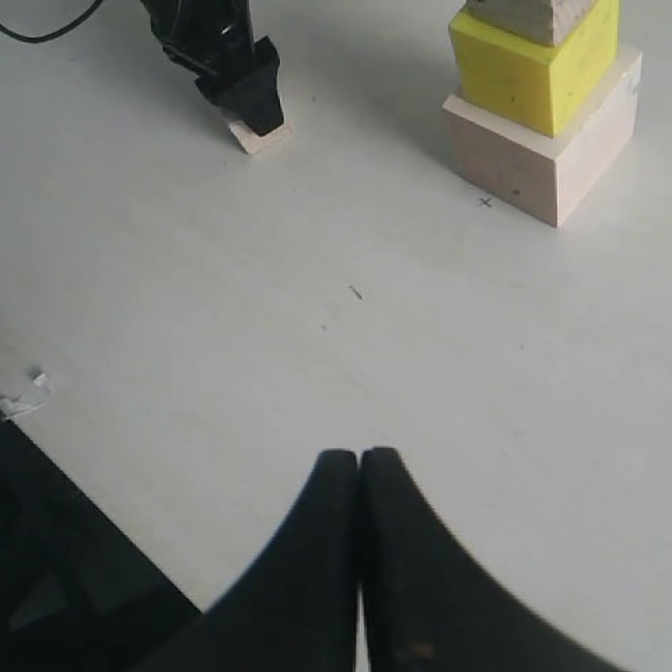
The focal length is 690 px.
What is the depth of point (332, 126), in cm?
52.9
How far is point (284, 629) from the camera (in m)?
0.067
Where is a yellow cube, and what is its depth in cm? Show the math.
Location: (535, 84)
Opposite edges: (461, 75), (607, 66)
Size in the image = √((607 - 461)² + (75 - 66)²) = 146 px
Actual size ≈ 7.9 cm
Distance from the camera = focal length × actual size / size in the image = 690 × 7.9 / 146 = 37.3 cm
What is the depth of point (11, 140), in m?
0.626
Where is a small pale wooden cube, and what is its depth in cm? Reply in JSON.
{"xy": [543, 174], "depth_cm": 39.9}
